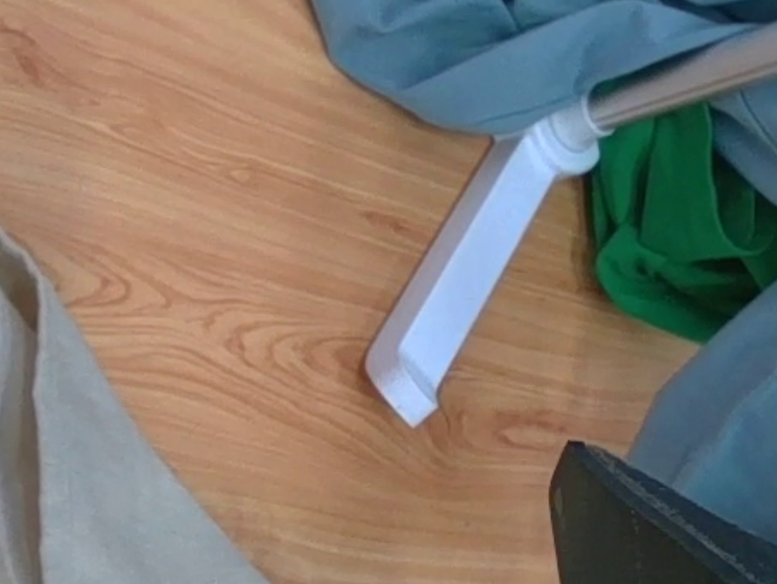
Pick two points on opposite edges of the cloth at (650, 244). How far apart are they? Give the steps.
Actual size: about 8.2 cm
Edges: (601, 285), (736, 174)
Size in pixels = sqrt((736 - 601)^2 + (285 - 174)^2) = 175 px
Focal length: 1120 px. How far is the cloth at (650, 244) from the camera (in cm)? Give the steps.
Distance from the camera = focal length * actual size / size in pixels = 1120 * 8.2 / 175 = 52.5 cm
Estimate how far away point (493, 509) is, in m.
0.532
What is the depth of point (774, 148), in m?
0.482
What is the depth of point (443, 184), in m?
0.537
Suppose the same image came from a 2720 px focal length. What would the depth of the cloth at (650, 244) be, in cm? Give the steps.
Distance from the camera = focal length * actual size / size in pixels = 2720 * 8.2 / 175 = 127.5 cm
